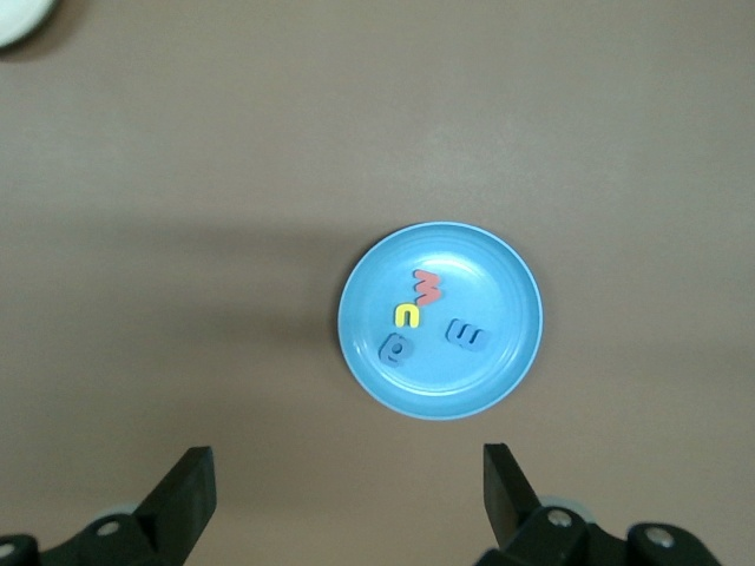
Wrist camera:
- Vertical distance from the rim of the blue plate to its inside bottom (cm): 2
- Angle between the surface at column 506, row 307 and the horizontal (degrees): 13
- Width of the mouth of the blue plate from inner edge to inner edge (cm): 19
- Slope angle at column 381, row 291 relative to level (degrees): 10
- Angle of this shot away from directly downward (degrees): 9
